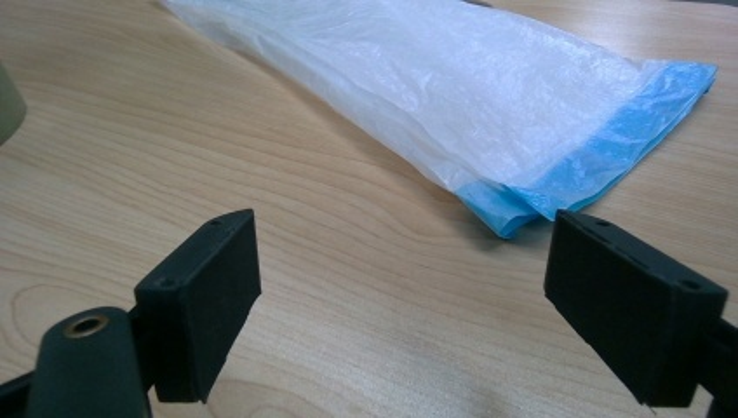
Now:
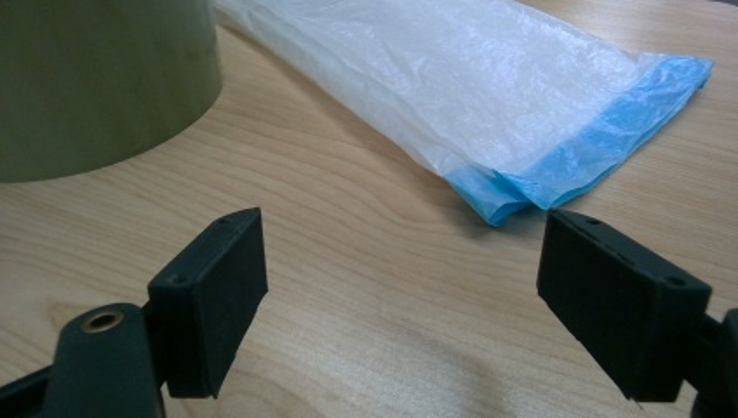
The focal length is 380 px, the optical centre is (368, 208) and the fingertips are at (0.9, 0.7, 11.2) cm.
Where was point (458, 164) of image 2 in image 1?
[468, 179]
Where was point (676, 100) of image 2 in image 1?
[681, 106]
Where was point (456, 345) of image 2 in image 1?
[473, 356]
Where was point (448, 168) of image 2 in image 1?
[458, 183]
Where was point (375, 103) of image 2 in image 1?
[385, 122]
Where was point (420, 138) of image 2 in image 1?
[430, 154]
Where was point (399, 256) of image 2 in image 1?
[414, 271]
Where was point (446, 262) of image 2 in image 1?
[459, 275]
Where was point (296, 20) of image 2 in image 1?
[306, 42]
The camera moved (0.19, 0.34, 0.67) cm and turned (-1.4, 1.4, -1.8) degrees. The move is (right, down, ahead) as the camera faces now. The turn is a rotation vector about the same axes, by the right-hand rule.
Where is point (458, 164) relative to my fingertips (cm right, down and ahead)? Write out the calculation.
Same point in image 1: (468, 179)
Lens distortion: small
Without the rotation = (468, 179) rotated by (1.4, -1.4, 1.8) degrees = (459, 173)
Shift in y = 173 - 164 = 9 px, too small to triangulate
Depth ≈ 17.1 cm
Right of the camera = (x - centre x) · depth / focal length = (458 - 368) · 17.1 / 380 = 4.1 cm
Down from the camera = (y - centre y) · depth / focal length = (164 - 208) · 17.1 / 380 = -2.0 cm
Offset = (right, down, depth) - fingertips = (4.1, -2.0, 17.1) - (0.9, 0.7, 11.2) = (3.2, -2.7, 5.9) cm
Is that point where the fingertips would close? no
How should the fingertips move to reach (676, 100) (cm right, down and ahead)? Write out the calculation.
Same point in image 1: (681, 106)
Lens distortion: small
Without the rotation = (681, 106) rotated by (1.4, -1.4, 1.8) degrees = (671, 108)
Shift in y = 108 - 100 = 8 px, too small to triangulate
Depth ≈ 22.8 cm
Right of the camera ≈ 18.7 cm
Down from the camera ≈ -6.6 cm
Offset = (right, down, depth) - fingertips = (18.7, -6.6, 22.8) - (0.9, 0.7, 11.2) = (17.8, -7.3, 11.6) cm
Is that point where the fingertips would close? no
